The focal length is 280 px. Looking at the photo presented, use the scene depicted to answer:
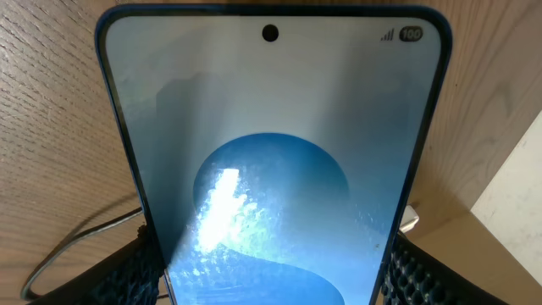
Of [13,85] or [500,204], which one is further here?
[500,204]

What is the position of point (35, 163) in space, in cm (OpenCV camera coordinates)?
(-13.1, 0.6, 15.0)

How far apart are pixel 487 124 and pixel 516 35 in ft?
0.544

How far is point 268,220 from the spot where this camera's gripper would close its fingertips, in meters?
0.020

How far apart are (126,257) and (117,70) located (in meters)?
0.048

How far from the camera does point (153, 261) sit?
0.088 meters

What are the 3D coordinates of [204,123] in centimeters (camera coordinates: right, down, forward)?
(-1.7, -0.7, 6.7)

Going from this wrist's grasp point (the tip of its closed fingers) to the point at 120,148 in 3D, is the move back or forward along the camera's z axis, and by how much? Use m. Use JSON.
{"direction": "forward", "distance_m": 0.069}

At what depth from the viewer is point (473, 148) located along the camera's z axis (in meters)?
0.413

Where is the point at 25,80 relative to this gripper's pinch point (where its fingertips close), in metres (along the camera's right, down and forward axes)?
(-0.106, -0.065, 0.022)

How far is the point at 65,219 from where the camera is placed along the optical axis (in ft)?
0.634

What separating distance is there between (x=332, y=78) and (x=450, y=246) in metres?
0.979

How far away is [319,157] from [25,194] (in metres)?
0.186

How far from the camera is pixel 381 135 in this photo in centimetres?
6.8

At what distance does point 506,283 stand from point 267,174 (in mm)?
983

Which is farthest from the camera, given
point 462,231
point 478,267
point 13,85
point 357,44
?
point 462,231

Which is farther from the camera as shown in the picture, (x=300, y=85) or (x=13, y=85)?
(x=13, y=85)

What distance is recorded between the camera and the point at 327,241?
0.083m

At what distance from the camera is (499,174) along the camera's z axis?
0.604 metres

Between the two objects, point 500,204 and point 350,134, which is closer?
point 350,134

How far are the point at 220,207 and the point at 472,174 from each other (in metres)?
0.599

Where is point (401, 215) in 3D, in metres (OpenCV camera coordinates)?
(0.037, 0.018, 0.079)

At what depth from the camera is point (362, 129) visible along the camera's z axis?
0.067m

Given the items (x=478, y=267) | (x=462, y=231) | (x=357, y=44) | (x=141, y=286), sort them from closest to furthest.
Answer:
1. (x=357, y=44)
2. (x=141, y=286)
3. (x=478, y=267)
4. (x=462, y=231)

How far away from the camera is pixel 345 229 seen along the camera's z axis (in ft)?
0.265

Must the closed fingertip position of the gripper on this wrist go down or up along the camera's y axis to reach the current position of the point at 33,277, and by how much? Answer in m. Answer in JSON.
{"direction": "down", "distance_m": 0.070}

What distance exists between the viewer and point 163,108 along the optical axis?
66 mm
